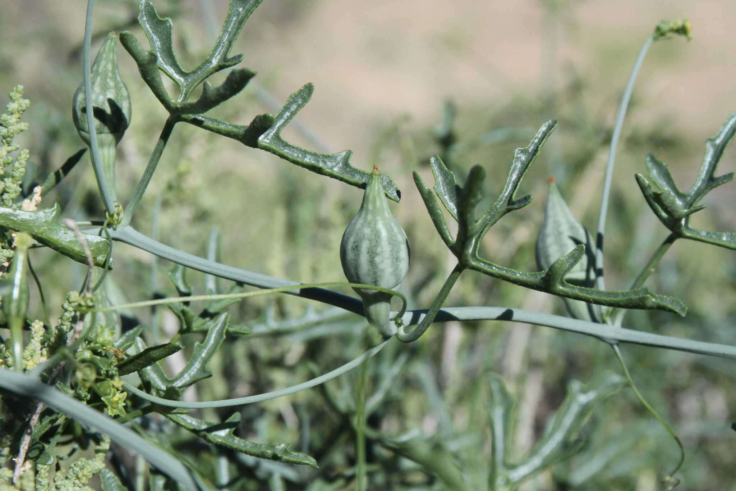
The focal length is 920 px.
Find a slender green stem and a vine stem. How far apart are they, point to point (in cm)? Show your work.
Slender green stem: pixel (250, 294), depth ≈ 21.9 cm
Vine stem: pixel (260, 396), depth ≈ 21.7 cm
Gap across the image ≈ 2.4 cm
Depth gap = 21.9 − 21.7 = 0.2 cm
Straight-line distance = √(gap across the image² + depth gap²) = √(2.4² + 0.2²) = 2.4 cm
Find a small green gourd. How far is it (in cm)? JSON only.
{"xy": [105, 107], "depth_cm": 23.8}
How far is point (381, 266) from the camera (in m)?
0.218
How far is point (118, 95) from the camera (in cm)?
23.9
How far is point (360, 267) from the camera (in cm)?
21.8
